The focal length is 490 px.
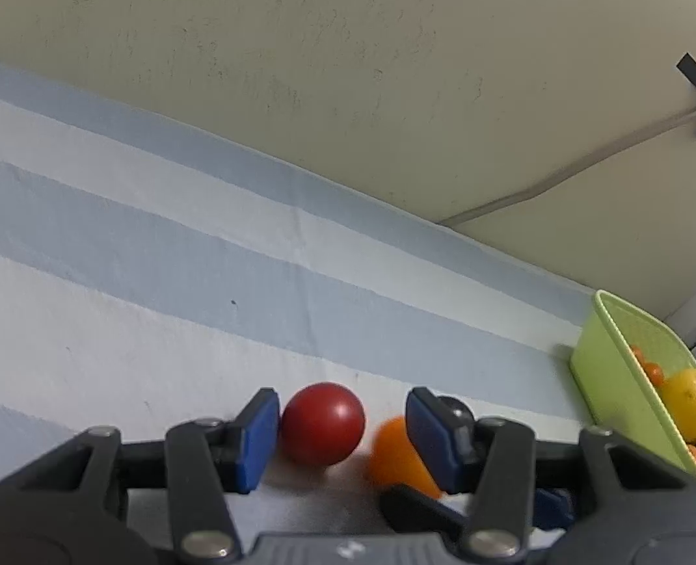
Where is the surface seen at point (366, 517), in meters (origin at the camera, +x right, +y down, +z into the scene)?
(0.007, 0.086, 0.162)

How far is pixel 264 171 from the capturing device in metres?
0.317

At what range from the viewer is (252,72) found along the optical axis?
0.303 meters

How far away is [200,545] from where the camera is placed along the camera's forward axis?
59 mm

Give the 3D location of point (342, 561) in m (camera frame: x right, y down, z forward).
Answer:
(-0.001, 0.037, 0.057)

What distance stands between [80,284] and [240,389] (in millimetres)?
76

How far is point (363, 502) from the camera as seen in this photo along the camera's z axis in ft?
0.547

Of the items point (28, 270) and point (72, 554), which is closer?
point (72, 554)

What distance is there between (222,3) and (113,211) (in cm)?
15.8

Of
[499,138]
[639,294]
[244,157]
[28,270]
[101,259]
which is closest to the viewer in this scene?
[28,270]

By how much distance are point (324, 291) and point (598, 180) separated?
0.313m

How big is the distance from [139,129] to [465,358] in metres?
0.243

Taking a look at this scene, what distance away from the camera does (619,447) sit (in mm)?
84

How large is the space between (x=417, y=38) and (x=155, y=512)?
0.313 m

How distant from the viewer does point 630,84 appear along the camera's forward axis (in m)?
0.339

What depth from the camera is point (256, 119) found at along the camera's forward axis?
0.327m

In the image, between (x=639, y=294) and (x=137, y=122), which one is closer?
(x=137, y=122)

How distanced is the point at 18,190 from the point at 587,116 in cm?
40.9

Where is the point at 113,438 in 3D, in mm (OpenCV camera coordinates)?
(-50, 33, 91)

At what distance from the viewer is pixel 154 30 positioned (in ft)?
0.877

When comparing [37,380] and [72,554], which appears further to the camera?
[37,380]

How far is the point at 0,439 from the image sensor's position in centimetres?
11.2

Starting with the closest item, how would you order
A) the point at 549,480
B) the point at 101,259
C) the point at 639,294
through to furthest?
1. the point at 549,480
2. the point at 101,259
3. the point at 639,294
